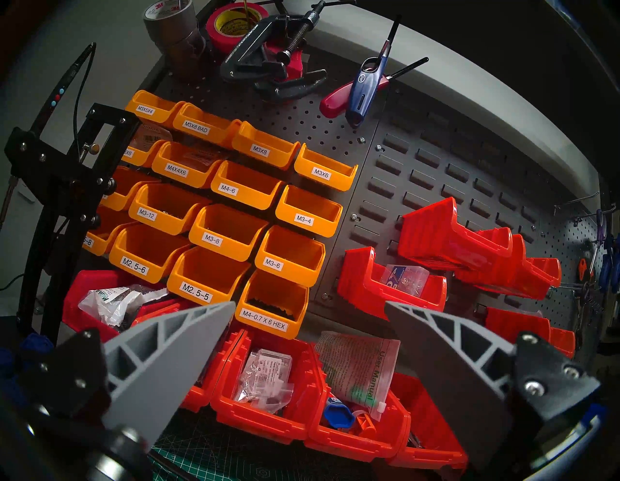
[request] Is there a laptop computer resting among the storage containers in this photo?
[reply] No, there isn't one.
[request] Tell me the distance from the viewpoint to the bins at 284,295.
[reply] 38.4 cm or so.
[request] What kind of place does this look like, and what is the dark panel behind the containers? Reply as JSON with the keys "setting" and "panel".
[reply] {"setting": "workshop", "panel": "perforated pegboard"}
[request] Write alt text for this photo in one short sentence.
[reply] A gripper's two grey jaws reach toward orange and red parts bins on a dark pegboard.
